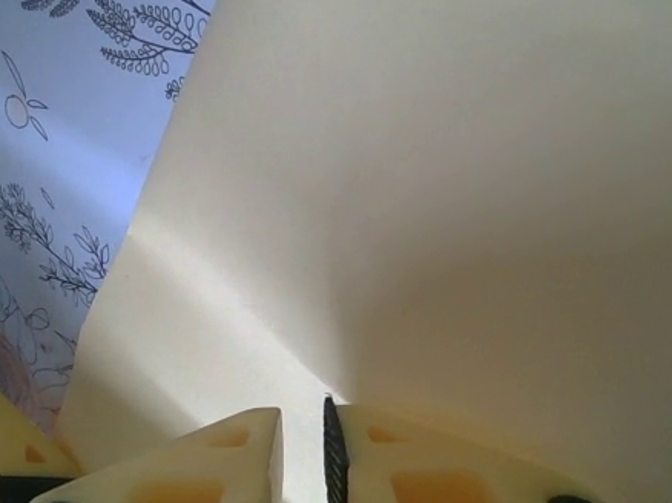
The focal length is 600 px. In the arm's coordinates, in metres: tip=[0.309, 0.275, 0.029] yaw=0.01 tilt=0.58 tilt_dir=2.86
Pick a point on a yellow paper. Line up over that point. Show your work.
Yellow paper: pixel (465, 190)
Where the gripper would land: (355, 383)
Gap right in the picture ≈ 0.017 m
Gap up in the picture ≈ 0.037 m
Picture right, in the arm's axes = (cos(yaw), sin(yaw)) = (cos(0.01), sin(0.01)) = (1.000, 0.010)
Picture up, in the arm's axes = (-sin(yaw), cos(yaw)) = (-0.010, 1.000)
Move = gap right × picture right + gap up × picture up = 0.017 × (1.000, 0.010) + 0.037 × (-0.010, 1.000) = (0.017, 0.037) m
Target = tip + move = (0.309, 0.275) + (0.017, 0.037) = (0.326, 0.312) m
Distance to move = √(0.017² + 0.037²) = 0.041 m
Lined up already (within 0.02 m)? 0.041 ≥ 0.02, so no
